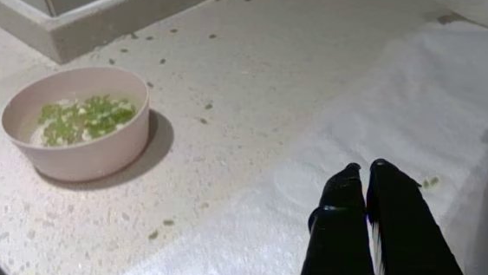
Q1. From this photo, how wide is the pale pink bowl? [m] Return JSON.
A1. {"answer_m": 0.121}

